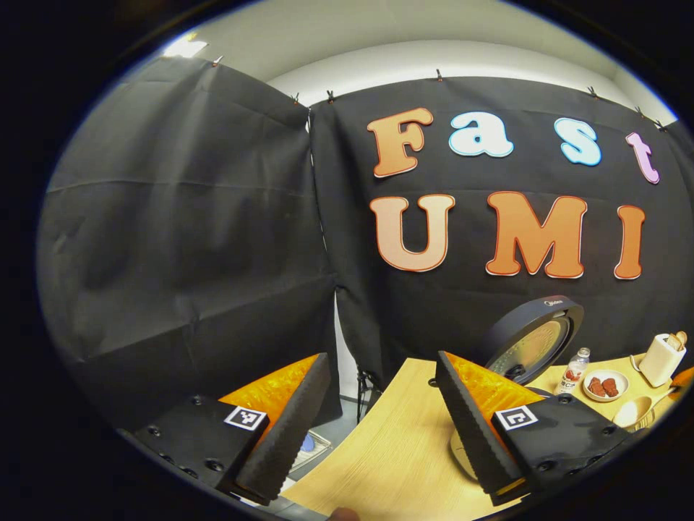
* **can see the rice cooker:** yes
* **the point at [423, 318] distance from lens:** 0.856 meters
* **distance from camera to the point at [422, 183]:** 0.750 meters
